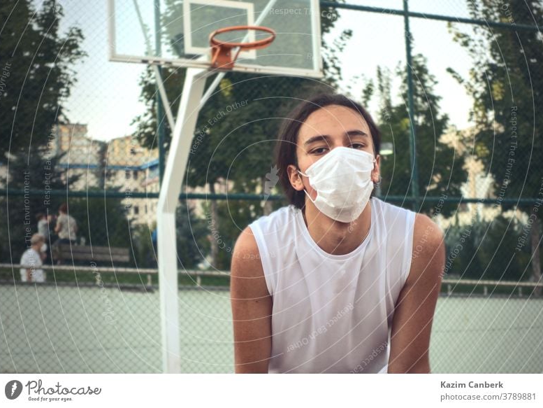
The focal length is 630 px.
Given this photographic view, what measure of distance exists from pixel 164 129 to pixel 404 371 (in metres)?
2.19

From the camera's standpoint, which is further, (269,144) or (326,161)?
(269,144)

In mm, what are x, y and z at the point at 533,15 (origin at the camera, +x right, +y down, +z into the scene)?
(1982, -1421, 4792)

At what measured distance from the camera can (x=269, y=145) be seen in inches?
160

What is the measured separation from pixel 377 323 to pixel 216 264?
6.97 feet

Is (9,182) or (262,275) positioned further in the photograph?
(9,182)

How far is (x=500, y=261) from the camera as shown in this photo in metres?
4.89

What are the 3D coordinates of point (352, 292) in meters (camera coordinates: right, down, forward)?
(0.28, 0.31, 2.22)

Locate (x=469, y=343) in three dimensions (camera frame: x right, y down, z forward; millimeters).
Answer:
(1451, 1022, 4631)

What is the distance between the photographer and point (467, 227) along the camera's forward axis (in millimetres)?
4651

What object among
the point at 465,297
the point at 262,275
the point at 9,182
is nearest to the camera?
the point at 262,275

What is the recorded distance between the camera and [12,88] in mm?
3597

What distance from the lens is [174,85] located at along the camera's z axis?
3.95m

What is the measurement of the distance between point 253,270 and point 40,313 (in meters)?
2.06

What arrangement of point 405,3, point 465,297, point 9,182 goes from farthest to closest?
point 465,297
point 405,3
point 9,182

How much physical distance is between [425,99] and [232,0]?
1653 mm

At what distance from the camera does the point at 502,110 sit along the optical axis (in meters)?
4.57

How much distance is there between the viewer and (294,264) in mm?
2174

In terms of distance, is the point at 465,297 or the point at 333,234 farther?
the point at 465,297

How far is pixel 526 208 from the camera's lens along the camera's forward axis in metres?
4.74

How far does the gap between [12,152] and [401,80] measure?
2.48 m

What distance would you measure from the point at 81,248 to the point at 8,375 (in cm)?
156

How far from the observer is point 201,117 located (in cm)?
400
